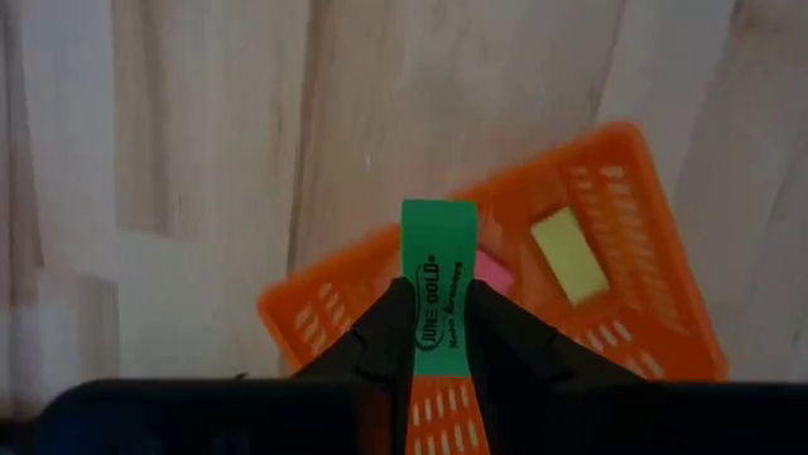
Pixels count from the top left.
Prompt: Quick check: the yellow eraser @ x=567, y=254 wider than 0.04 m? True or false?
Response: False.

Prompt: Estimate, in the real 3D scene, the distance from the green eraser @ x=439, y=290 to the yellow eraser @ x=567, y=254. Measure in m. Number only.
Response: 0.12

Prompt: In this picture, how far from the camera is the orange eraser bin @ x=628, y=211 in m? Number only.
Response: 0.16

